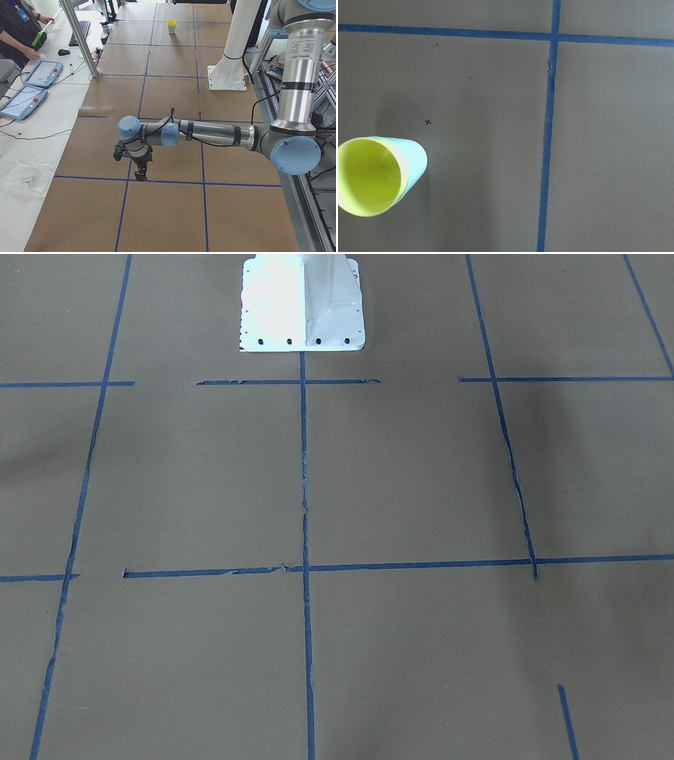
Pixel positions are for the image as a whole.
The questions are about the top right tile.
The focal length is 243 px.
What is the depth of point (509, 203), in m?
0.336
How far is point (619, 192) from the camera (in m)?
0.333
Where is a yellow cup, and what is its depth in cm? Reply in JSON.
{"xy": [369, 175], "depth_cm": 29.5}
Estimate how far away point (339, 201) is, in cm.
24.2
